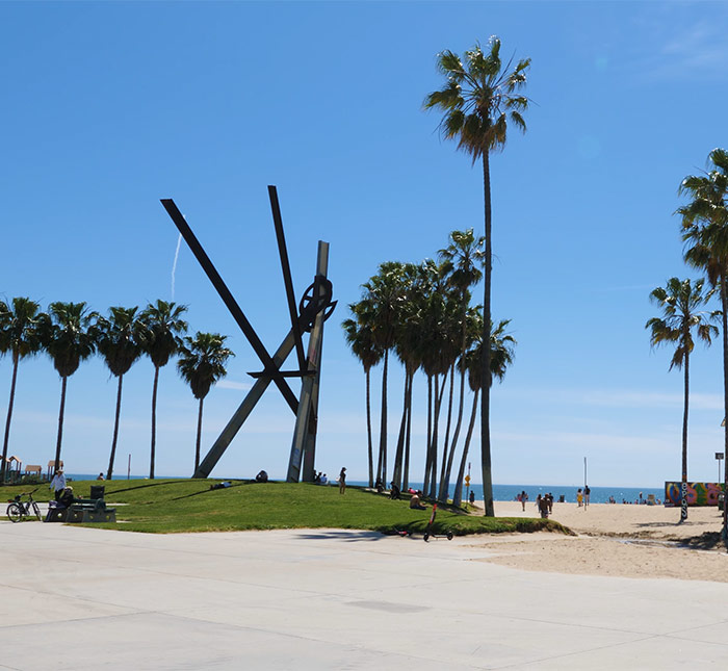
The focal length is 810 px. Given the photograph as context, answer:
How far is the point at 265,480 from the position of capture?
46.2 meters

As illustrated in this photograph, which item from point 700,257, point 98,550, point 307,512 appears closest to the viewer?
point 98,550

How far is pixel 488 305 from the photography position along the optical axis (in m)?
32.1

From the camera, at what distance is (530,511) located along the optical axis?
6122 cm

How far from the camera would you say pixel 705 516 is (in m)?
49.9

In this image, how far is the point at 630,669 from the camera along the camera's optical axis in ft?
23.7

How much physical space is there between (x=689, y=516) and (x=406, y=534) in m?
32.8

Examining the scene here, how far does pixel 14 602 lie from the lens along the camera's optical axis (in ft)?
33.4

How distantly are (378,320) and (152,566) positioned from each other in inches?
1677

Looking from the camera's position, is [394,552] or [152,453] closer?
[394,552]

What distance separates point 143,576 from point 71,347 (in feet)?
166

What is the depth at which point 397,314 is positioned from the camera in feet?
185

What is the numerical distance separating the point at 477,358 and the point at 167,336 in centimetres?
2387

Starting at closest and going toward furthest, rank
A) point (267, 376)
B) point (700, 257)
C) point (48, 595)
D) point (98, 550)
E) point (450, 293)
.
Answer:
point (48, 595), point (98, 550), point (700, 257), point (267, 376), point (450, 293)

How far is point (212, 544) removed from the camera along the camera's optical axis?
19.8 m

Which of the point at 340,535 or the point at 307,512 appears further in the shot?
the point at 307,512

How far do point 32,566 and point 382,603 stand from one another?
674 cm

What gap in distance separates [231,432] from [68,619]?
3775cm

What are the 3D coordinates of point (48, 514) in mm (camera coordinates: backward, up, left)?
(-26422, -5829, 10285)

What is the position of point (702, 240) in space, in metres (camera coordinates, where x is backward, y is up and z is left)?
(-33.12, 3.87, -13.83)

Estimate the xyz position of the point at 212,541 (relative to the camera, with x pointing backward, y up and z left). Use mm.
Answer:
(-20719, -5262, 3867)

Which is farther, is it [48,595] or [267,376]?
[267,376]

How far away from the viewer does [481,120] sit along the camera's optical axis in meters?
32.9
